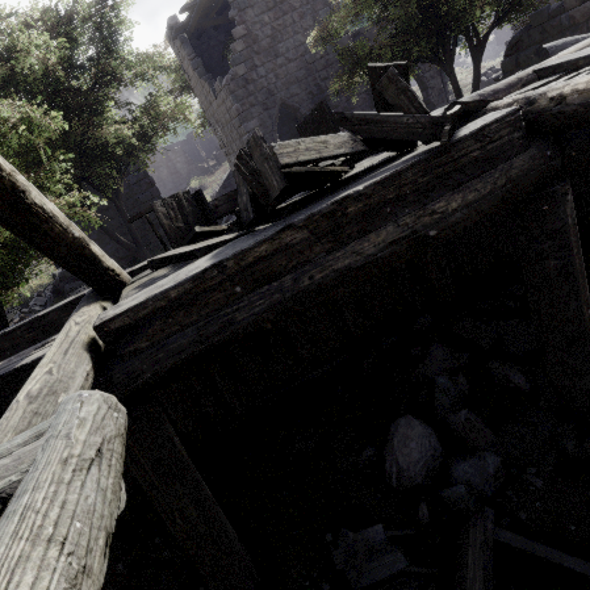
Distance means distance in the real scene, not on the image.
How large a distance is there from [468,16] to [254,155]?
12.6 meters

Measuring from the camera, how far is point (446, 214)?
4.16 m

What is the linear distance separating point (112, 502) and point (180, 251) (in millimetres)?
2938

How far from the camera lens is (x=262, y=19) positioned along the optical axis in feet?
61.7

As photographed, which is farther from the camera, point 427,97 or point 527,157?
point 427,97

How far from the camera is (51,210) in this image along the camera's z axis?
12.0 feet

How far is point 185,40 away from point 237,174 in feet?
69.4

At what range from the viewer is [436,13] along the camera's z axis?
511 inches

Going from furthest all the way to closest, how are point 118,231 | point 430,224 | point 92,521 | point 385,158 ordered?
1. point 118,231
2. point 385,158
3. point 430,224
4. point 92,521

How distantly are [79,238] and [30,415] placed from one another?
2432 millimetres

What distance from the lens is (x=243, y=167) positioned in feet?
13.0

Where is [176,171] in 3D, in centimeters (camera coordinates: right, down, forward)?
(-1460, -1489, 5163)

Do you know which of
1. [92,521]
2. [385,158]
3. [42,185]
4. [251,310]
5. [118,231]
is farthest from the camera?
[118,231]

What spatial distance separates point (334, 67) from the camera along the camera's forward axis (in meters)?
20.2

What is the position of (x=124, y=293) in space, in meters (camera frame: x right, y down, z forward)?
(-2.10, -0.01, 4.97)

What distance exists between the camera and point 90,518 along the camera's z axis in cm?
133

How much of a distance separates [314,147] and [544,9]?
1303cm

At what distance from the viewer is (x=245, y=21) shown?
18578 millimetres

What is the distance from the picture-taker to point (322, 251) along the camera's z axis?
3.91 m

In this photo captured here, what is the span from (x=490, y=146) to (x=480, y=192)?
410 millimetres

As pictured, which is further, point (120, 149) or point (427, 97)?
point (427, 97)

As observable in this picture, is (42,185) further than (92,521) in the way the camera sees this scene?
Yes

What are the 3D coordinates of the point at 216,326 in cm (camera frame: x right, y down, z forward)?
(-72, 29, 371)
